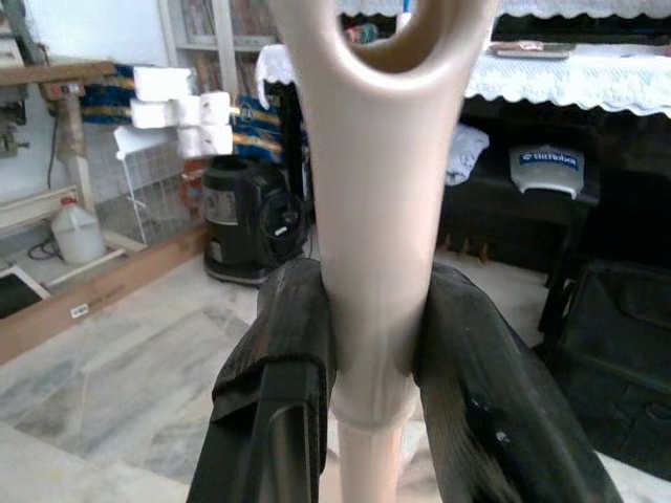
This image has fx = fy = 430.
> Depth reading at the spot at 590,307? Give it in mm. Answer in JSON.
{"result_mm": 927}
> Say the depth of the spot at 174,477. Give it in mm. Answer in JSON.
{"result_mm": 835}
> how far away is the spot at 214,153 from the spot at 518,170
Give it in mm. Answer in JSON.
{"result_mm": 830}
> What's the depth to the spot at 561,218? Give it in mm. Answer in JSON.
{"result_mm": 967}
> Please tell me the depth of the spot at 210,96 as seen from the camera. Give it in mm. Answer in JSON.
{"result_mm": 1223}
